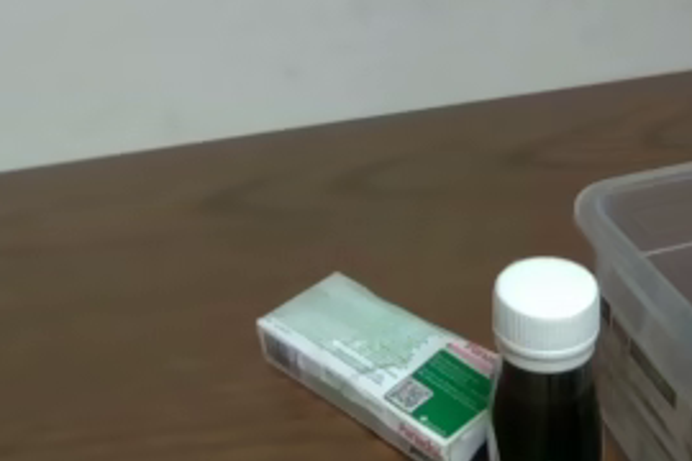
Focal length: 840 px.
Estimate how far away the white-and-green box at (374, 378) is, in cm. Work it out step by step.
Real size ≈ 4.9 cm
Endpoints: (350, 414), (417, 317)
Size in the image = √((417 - 350)² + (414 - 317)²) = 118 px
Distance from the camera = focal length × real size / size in the image = 840 × 4.9 / 118 = 34.9 cm
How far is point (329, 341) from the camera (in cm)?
35.4
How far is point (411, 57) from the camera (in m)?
0.609
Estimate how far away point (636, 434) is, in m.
0.295
